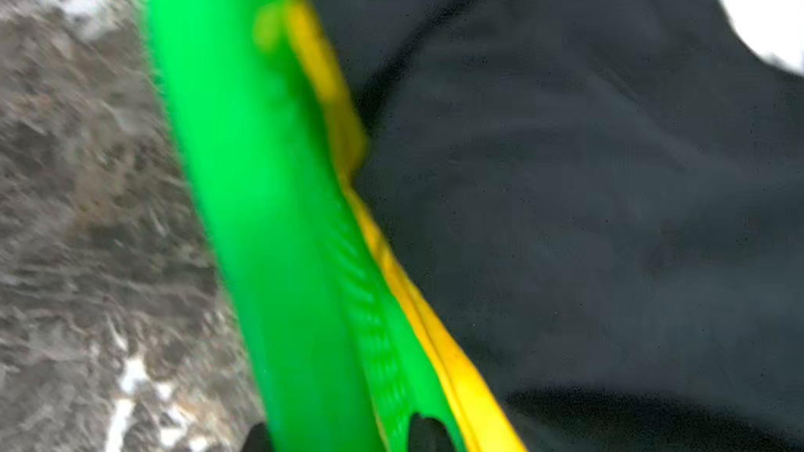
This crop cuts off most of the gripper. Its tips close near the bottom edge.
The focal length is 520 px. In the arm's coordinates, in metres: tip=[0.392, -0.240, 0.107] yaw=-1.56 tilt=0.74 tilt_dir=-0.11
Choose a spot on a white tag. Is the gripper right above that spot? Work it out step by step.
White tag: at (790, 27)
Where the gripper would land: (352, 444)
Offset right in the image ≈ 0.144 m
Offset up in the image ≈ 0.102 m
Image right, in the arm's axes = (cos(yaw), sin(yaw)) = (cos(-1.56), sin(-1.56)) = (0.011, -1.000)
Image up, in the arm's axes = (-sin(yaw), cos(yaw)) = (1.000, 0.011)
Move = offset right × image right + offset up × image up = 0.144 × (0.011, -1.000) + 0.102 × (1.000, 0.011) = (0.104, -0.143) m
Goal = tip + move = (0.392, -0.240) + (0.104, -0.143) = (0.496, -0.383) m
Distance to move = √(0.104² + (-0.143)²) = 0.177 m
Lined up (within 0.02 m)? 0.177 ≥ 0.02, so no
